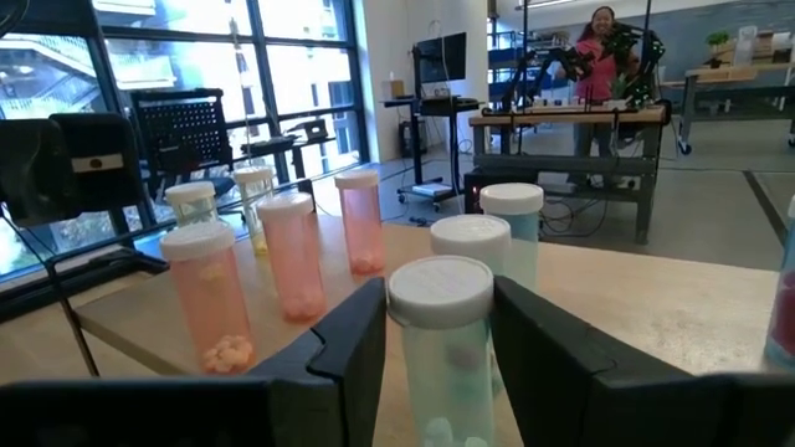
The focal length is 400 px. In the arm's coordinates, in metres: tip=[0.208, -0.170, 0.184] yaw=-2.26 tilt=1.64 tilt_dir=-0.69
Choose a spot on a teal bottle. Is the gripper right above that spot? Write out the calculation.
Teal bottle: pixel (442, 298)
Going straight down, the gripper lands at: (444, 291)
Gap right in the image ≈ -0.001 m
Gap up in the image ≈ -0.014 m
Image right, in the arm's axes = (cos(yaw), sin(yaw)) = (cos(-2.26), sin(-2.26)) = (-0.636, -0.772)
Image up, in the arm's axes = (-sin(yaw), cos(yaw)) = (0.772, -0.636)
Move = gap right × image right + gap up × image up = -0.001 × (-0.636, -0.772) + (-0.014) × (0.772, -0.636) = (-0.010, 0.010) m
Goal = tip + move = (0.208, -0.170) + (-0.010, 0.010) = (0.198, -0.160) m
Distance to move = √((-0.010)² + 0.010²) = 0.014 m
Lined up (within 0.02 m)? 0.014 < 0.02, so yes
